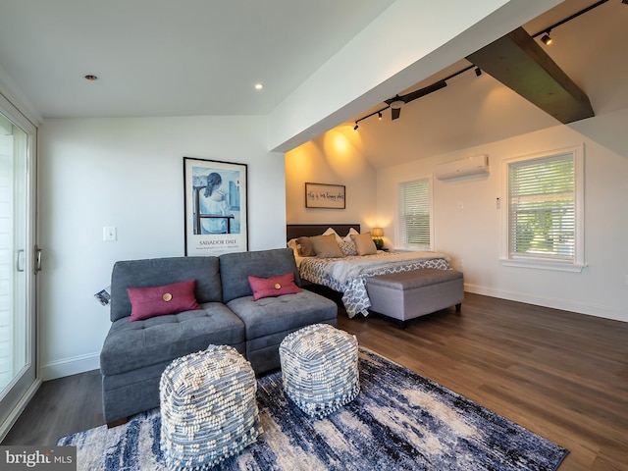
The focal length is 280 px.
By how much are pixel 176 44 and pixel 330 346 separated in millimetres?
2159

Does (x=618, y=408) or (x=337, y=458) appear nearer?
(x=337, y=458)

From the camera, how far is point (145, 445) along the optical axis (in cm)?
156

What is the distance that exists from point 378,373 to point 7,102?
3297 mm

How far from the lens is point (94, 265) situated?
100 inches

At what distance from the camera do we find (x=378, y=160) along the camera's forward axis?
6.35 metres

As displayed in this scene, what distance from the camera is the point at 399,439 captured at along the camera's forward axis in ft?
5.13

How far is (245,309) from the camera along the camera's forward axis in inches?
95.9

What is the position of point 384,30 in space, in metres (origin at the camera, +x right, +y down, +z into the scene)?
(0.47, -1.38, 1.88)

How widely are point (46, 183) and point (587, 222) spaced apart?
6.11 m

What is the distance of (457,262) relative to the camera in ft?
17.0

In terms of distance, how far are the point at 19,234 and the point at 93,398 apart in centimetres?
138

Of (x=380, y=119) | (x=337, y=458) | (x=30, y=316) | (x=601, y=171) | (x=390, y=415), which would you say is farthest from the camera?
(x=380, y=119)

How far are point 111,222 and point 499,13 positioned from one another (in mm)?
3224

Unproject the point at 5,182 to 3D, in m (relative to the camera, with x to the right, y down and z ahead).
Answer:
(-2.20, -0.38, 1.98)

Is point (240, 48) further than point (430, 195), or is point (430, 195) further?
point (430, 195)

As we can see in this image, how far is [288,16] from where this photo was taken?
1712 millimetres

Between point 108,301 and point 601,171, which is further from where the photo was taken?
point 601,171

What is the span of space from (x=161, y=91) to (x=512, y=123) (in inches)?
184

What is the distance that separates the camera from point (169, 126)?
2.90 m

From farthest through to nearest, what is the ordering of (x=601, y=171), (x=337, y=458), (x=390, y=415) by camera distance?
(x=601, y=171), (x=390, y=415), (x=337, y=458)

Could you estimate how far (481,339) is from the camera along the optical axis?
2.97m

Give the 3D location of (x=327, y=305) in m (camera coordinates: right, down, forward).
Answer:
(0.12, 0.66, 2.61)
